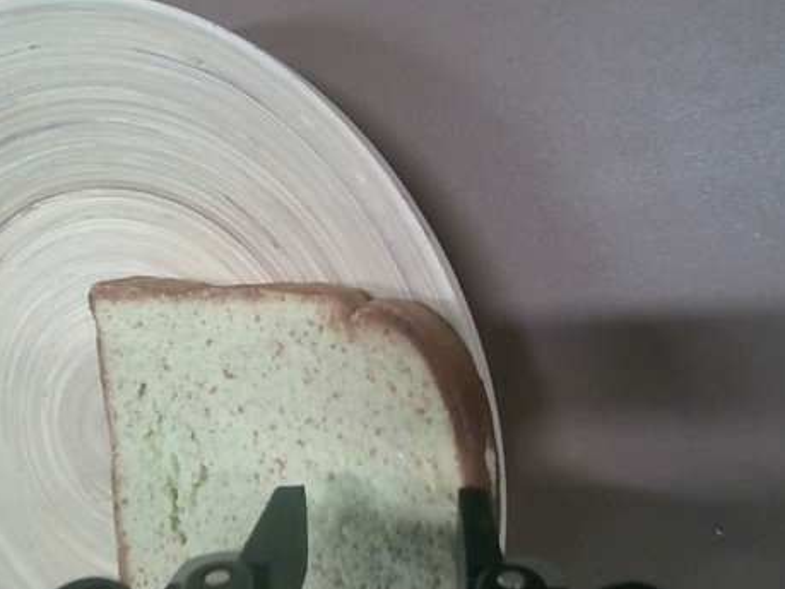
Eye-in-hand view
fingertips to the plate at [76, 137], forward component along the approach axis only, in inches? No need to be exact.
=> ~3 in
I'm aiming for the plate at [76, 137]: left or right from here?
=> Left
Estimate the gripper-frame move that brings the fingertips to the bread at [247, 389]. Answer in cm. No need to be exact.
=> 4 cm to the left, then 3 cm up, then 3 cm forward
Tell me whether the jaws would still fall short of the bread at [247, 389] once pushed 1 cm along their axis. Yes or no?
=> Yes
